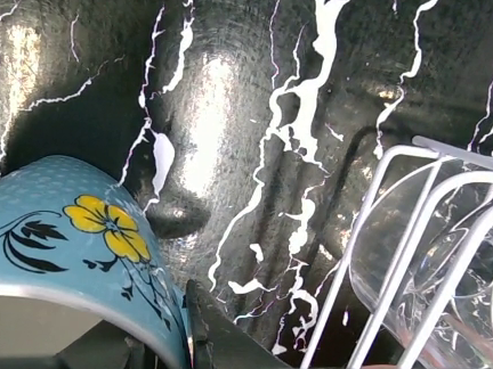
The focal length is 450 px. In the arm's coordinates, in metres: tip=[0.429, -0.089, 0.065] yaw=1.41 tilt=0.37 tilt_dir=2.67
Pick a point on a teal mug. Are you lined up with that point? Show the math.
Teal mug: at (32, 248)
Spot straight below the gripper: (175, 282)
Error right in the picture ≈ -0.034 m
Error up in the picture ≈ 0.039 m
Picture right, in the arm's axes = (cos(yaw), sin(yaw)) = (cos(1.41), sin(1.41)) = (0.160, 0.987)
Picture up, in the arm's axes = (-sin(yaw), cos(yaw)) = (-0.987, 0.160)
Move = error right × picture right + error up × picture up = -0.034 × (0.160, 0.987) + 0.039 × (-0.987, 0.160) = (-0.044, -0.027) m
Target = tip + move = (0.429, -0.089) + (-0.044, -0.027) = (0.385, -0.116) m
Length of the move = √((-0.044)² + (-0.027)²) = 0.052 m
Lined up (within 0.02 m)? 0.052 ≥ 0.02, so no
